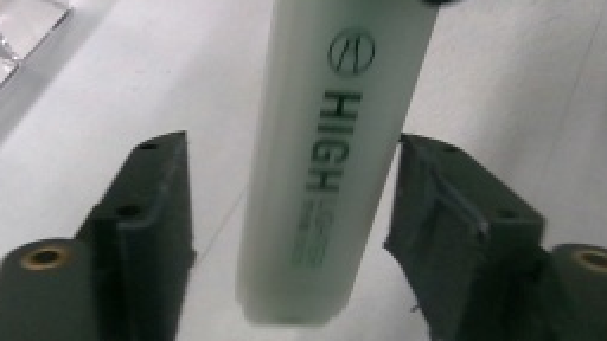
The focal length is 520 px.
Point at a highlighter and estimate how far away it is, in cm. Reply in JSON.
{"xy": [354, 20], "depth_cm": 8.2}
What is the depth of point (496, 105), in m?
0.188
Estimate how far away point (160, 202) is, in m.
0.088
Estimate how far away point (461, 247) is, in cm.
8.7
